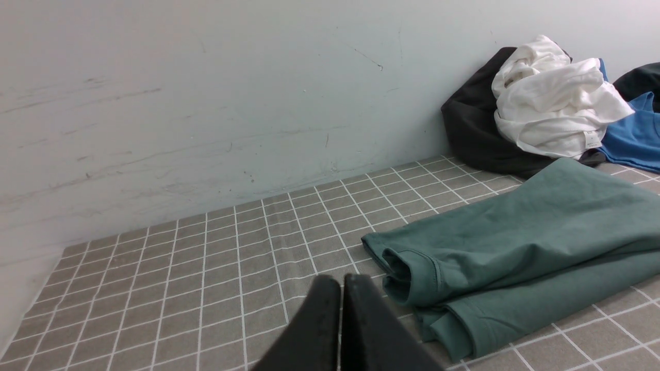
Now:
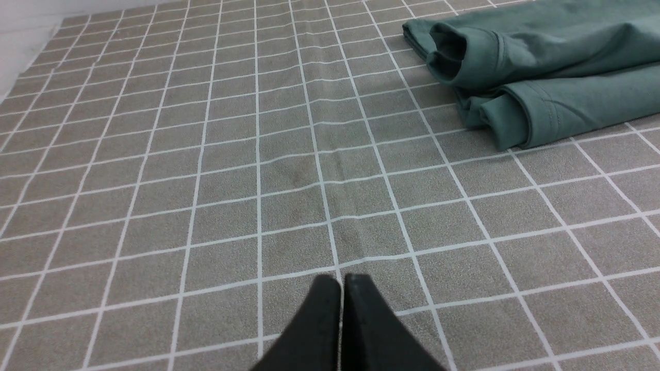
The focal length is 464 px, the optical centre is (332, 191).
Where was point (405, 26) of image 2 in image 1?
[363, 239]
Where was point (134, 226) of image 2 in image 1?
out of view
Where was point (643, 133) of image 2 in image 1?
[566, 332]
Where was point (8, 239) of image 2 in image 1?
out of view
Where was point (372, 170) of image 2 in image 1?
out of view
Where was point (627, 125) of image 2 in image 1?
[553, 326]
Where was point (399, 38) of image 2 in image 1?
[360, 247]
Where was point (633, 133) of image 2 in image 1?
[559, 334]
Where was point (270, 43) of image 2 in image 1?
[251, 261]
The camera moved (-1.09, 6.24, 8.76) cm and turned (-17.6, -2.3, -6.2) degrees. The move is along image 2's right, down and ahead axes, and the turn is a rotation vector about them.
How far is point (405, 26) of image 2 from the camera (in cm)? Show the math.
Same point in image 1: (363, 239)
Lens distortion: small
With the camera's turn undone = (363, 239) rotated by (17.6, 2.3, 6.2) degrees = (385, 99)
Shift in y = 99 - 26 = 73 px
Pixels from centre = 99 - 191 = -92 px
Depth = (focal length * move down - pixels from centre * move ahead) / shift = (464 * 6.24 - (-92) * 8.76) / 73 = (2895.36 - (-805.92)) / 73 = 3701.28 / 73 = 50.7 cm
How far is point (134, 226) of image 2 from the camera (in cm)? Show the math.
Same point in image 1: out of view, so can't triangulate
Depth by eye ≈ 33.4 cm
